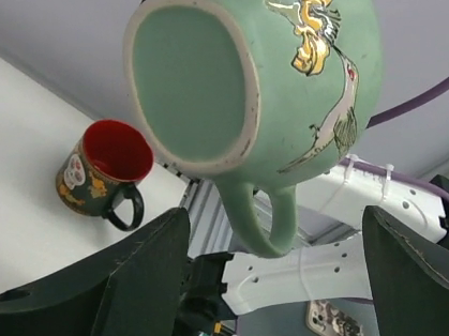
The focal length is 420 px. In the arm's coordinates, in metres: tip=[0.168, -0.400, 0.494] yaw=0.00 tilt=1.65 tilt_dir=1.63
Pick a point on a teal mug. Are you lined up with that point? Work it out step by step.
Teal mug: pixel (278, 24)
Where the gripper would land if lowered straight down: (274, 216)
Offset right in the picture ~ -0.039 m
Offset up in the picture ~ 0.015 m
Picture right, in the arm's axes = (cos(yaw), sin(yaw)) = (cos(0.00), sin(0.00)) = (1.000, 0.000)
Picture up, in the arm's axes = (-sin(yaw), cos(yaw)) = (0.000, 1.000)
Move = offset right * picture right + offset up * picture up = -0.039 * (1.000, 0.000) + 0.015 * (0.000, 1.000) = (-0.039, 0.015) m
Target = tip + move = (0.168, -0.400) + (-0.039, 0.015) = (0.129, -0.385) m
Length of the move = sqrt((-0.039)**2 + 0.015**2) = 0.042 m
Lined up (within 0.02 m)? 0.042 >= 0.02, so no
